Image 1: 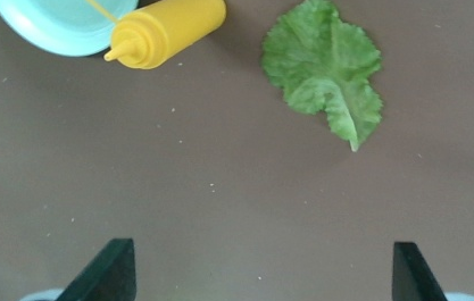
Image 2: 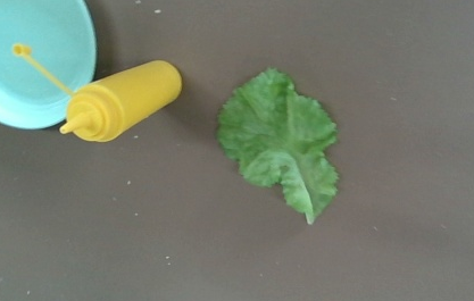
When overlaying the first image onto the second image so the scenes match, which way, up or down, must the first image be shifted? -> down
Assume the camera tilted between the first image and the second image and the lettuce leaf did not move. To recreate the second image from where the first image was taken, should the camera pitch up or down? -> up
